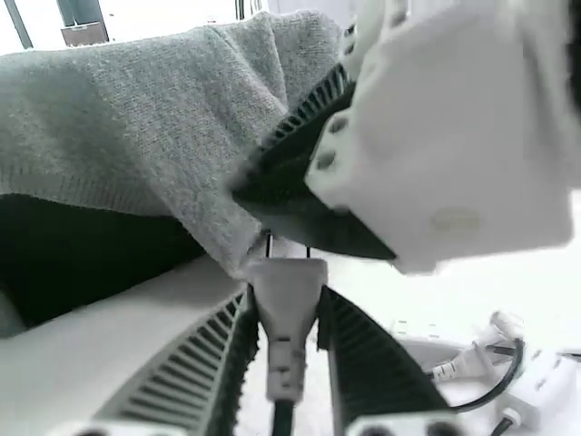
distance the white two-prong plug near (287,277) and point (456,94)
(A) 3.6 centimetres
(B) 5.2 centimetres
(C) 7.6 centimetres
(D) 2.4 centimetres
Answer:
C
What's the depth of the white two-prong plug near (287,277) in this frame?
(A) 70.6 centimetres
(B) 40.4 centimetres
(C) 13.2 centimetres
(D) 23.1 centimetres
Answer:
C
how far apart point (64,206) and point (538,66)
(A) 13.7 centimetres
(B) 39.5 centimetres
(C) 23.2 centimetres
Answer:
B
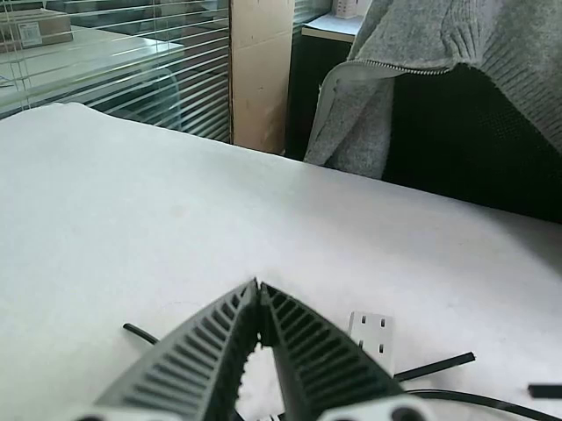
distance point (210,260) and the small white holed block near (371,335)
(A) 14.2 centimetres
(B) 6.5 centimetres
Answer:
A
What's the depth of the small white holed block near (371,335) in this frame?
(A) 25.6 centimetres
(B) 87.0 centimetres
(C) 13.9 centimetres
(D) 47.2 centimetres
Answer:
A
how far apart point (365,217) and point (523,194)
(A) 19.4 centimetres
(B) 31.3 centimetres
Answer:
A
